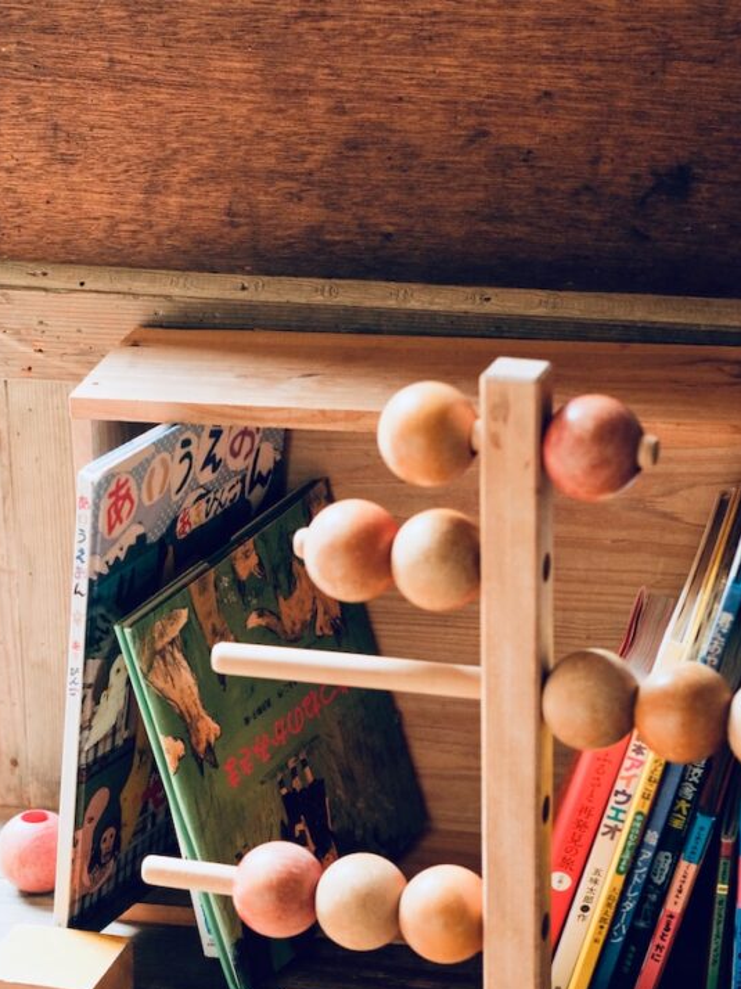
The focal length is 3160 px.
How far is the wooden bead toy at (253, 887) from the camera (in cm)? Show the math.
Edges: (140, 873), (316, 896)
True span ~ 8.8 cm
Span in pixels = sqrt((316 - 140)**2 + (896 - 873)**2) = 177 px
Depth = focal length * true span / span in pixels = 3160 * 8.8 / 177 = 157.1 cm
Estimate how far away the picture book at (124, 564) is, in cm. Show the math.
Edges: (156, 426), (130, 907)
True span ~ 25.9 cm
Span in pixels = sqrt((156 - 130)**2 + (907 - 426)**2) = 482 px
Depth = focal length * true span / span in pixels = 3160 * 25.9 / 482 = 169.8 cm
